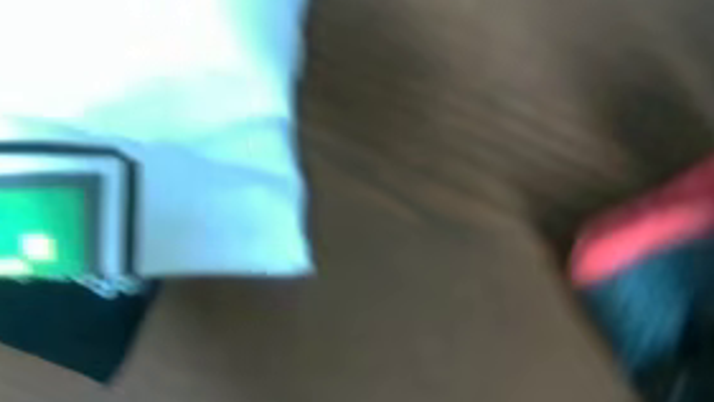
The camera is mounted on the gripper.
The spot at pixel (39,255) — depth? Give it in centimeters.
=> About 27.9 cm from the camera.
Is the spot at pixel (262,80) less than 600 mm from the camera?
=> Yes
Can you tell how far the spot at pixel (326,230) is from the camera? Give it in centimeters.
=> Looks like 37.5 cm.
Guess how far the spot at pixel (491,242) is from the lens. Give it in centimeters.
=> Depth: 39.1 cm.
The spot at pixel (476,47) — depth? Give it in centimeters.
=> 42.2 cm from the camera.
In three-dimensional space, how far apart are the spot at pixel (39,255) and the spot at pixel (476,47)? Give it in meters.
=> Looks like 0.242 m.
